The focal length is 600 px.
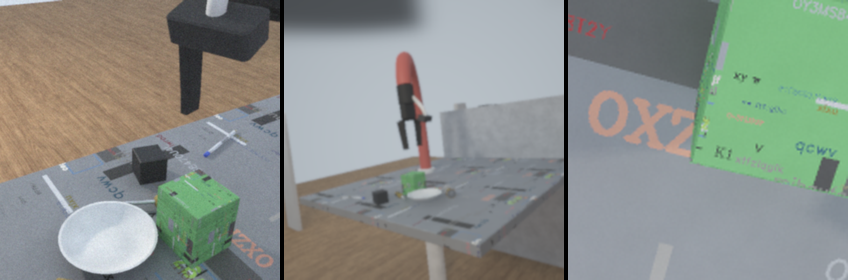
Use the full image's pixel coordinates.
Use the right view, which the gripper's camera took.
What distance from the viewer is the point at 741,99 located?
0.640 ft

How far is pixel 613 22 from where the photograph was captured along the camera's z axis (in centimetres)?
26.3

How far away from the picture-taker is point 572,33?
265 mm

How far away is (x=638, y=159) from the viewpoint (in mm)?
286

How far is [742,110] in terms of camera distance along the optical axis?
0.196 metres

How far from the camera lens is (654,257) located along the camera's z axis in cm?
30.4
